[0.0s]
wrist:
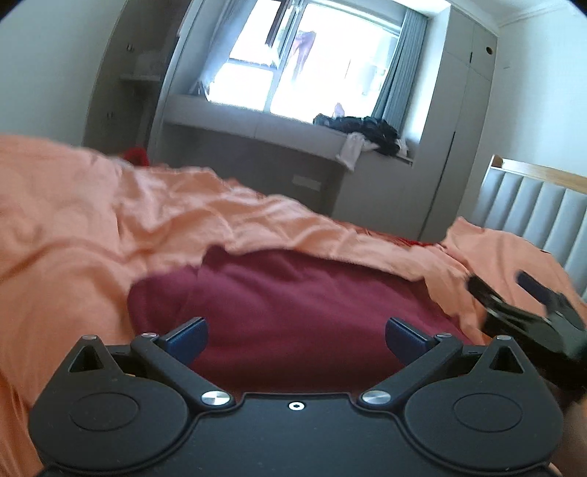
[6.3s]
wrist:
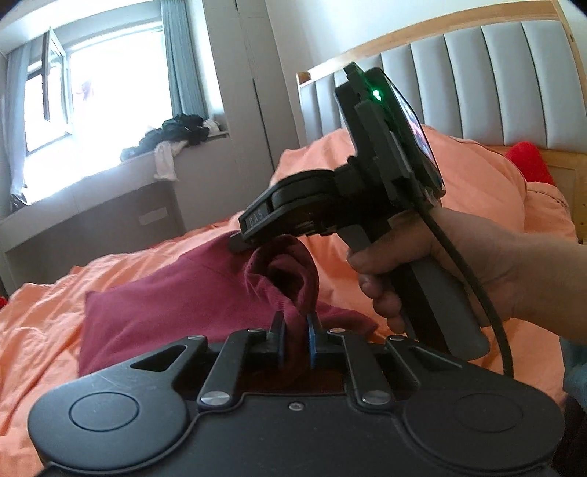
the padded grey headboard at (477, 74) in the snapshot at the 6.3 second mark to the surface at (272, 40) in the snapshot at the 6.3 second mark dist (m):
1.72
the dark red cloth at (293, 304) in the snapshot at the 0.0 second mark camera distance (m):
0.28
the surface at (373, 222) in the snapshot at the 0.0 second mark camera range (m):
1.97
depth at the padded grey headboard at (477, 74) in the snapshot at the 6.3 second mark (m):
0.62
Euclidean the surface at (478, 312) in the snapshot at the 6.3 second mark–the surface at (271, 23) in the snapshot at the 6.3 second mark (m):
2.42
